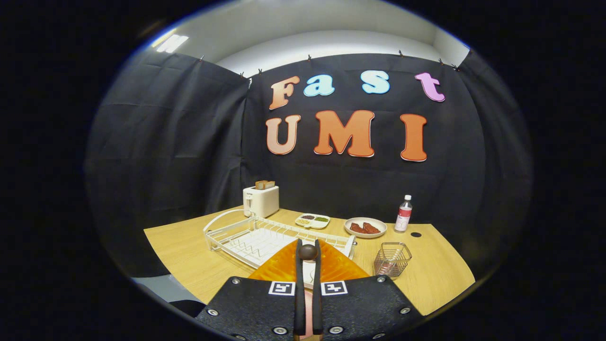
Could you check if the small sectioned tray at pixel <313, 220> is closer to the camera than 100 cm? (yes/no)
yes

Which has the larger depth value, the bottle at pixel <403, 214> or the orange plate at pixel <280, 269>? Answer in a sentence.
Between the bottle at pixel <403, 214> and the orange plate at pixel <280, 269>, the greater distance from the camera belongs to the bottle.

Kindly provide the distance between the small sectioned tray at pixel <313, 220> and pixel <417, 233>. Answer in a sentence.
From the small sectioned tray at pixel <313, 220> to pixel <417, 233> it is 49.2 cm.

